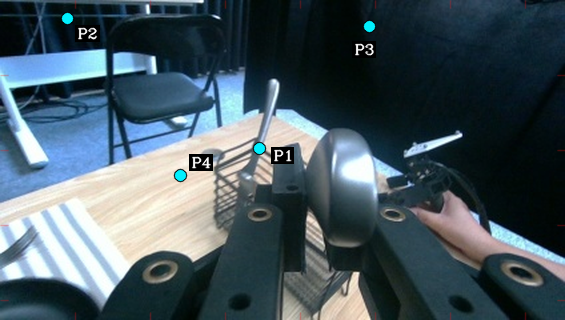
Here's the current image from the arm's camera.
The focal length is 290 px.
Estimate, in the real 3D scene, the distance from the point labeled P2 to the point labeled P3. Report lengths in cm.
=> 180 cm
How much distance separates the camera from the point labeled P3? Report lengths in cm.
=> 135 cm
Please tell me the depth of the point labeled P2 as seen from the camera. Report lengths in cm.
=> 177 cm
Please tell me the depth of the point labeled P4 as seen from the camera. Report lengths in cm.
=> 55 cm
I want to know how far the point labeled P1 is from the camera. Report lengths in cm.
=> 42 cm
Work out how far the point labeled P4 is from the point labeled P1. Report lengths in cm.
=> 21 cm
